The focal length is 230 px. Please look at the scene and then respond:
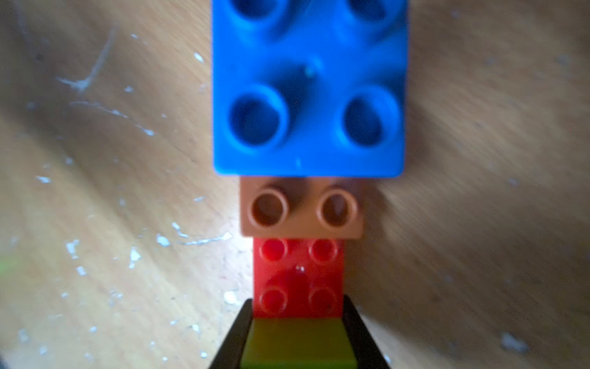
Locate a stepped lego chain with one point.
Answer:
(297, 274)

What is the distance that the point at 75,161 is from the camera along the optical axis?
0.144 metres

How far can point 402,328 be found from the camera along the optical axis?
0.318 feet

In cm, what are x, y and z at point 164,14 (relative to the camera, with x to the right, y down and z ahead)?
(-6.5, -7.9, 11.1)

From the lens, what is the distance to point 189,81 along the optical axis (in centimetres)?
11.1

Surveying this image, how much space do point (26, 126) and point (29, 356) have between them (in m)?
0.184

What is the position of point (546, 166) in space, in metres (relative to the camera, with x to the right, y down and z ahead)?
(0.081, -0.005, 0.077)

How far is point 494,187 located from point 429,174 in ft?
0.066

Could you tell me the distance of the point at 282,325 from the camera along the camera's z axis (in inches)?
2.78

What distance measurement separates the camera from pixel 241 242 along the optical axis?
0.114 metres

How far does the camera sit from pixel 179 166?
120mm

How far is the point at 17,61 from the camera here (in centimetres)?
14.8

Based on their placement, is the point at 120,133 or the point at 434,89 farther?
the point at 120,133

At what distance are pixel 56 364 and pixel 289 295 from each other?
241 mm

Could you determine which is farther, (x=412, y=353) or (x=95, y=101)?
(x=95, y=101)

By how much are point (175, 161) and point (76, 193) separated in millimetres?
87

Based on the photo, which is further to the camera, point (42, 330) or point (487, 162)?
point (42, 330)

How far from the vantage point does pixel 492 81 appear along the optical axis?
3.05 inches
